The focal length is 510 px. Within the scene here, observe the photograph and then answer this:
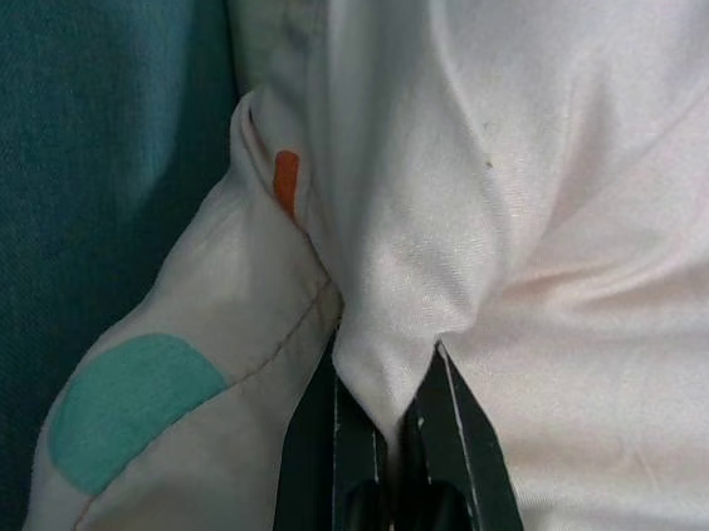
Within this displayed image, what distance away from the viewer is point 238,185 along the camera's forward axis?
0.119m

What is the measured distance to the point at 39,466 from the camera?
0.080 meters

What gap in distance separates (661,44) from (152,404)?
0.100m

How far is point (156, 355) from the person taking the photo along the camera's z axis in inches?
3.59

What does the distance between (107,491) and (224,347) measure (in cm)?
3.1

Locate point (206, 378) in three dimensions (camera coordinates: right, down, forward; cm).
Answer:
(-2.7, 2.1, 9.3)

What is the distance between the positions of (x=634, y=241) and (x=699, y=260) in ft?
0.061

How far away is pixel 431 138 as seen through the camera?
70 millimetres

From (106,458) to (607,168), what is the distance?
0.311 ft

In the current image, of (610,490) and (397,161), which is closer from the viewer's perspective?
(397,161)

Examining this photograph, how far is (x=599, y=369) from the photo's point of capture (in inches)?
4.16

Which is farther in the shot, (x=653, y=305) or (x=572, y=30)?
(x=653, y=305)

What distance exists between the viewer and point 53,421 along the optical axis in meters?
0.082

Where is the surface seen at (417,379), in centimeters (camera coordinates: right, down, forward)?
(0.9, 1.6, 7.3)

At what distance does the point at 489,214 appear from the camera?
7.2 cm

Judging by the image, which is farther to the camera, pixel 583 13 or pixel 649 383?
pixel 649 383

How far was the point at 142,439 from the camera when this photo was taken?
8.5 cm

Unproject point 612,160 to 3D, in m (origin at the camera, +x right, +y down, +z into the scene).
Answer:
(0.042, -0.017, 0.084)

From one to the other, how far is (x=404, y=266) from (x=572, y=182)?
3.6 cm

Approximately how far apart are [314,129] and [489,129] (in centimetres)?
4.2

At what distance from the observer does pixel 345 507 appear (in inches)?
2.54
